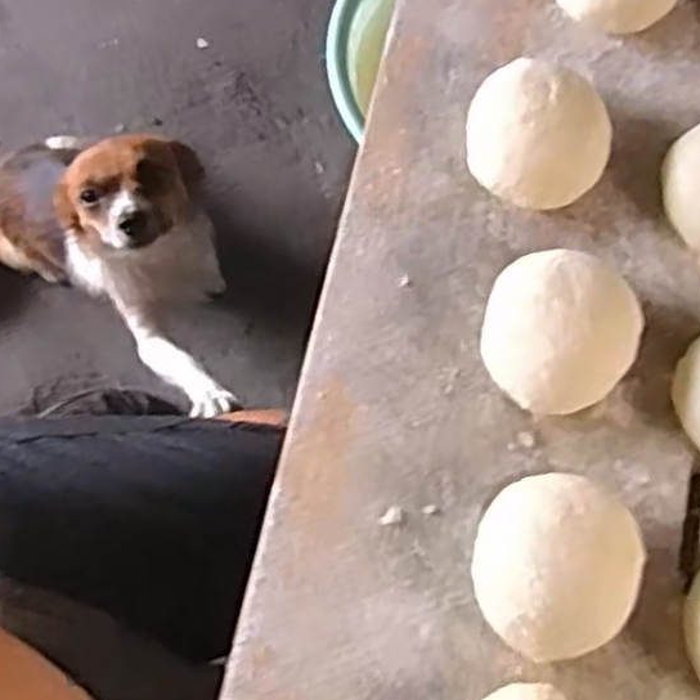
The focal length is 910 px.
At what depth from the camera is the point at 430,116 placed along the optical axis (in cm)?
42.2

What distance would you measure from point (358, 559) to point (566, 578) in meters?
0.085

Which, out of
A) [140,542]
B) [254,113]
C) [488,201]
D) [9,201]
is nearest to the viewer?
[488,201]

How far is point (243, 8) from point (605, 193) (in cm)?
87.6

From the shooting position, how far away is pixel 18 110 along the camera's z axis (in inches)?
44.56

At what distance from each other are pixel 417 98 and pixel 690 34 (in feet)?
0.461

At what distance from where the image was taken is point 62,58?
1.147 metres

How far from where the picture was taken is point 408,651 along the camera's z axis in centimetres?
38.2

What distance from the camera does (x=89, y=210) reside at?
2.372 ft

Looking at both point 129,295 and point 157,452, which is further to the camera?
point 129,295

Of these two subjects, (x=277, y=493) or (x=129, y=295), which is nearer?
(x=277, y=493)

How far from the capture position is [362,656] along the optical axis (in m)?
0.382

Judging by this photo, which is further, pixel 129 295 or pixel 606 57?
pixel 129 295

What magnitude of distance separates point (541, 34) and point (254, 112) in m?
0.759

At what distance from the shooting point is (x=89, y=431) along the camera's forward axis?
56.9 cm

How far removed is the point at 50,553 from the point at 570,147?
35.3cm

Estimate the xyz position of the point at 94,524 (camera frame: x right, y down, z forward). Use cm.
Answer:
(-14.2, 9.5, 53.2)

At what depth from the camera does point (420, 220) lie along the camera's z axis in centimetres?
41.2

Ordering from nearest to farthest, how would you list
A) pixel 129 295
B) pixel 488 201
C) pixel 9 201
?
1. pixel 488 201
2. pixel 129 295
3. pixel 9 201

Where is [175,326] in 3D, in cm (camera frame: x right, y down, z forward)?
(-20.4, -3.1, 108.4)

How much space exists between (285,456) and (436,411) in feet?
0.221

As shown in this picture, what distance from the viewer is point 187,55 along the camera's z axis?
1.146 meters

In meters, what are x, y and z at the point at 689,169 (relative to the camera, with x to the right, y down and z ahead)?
(0.151, -0.081, 0.394)
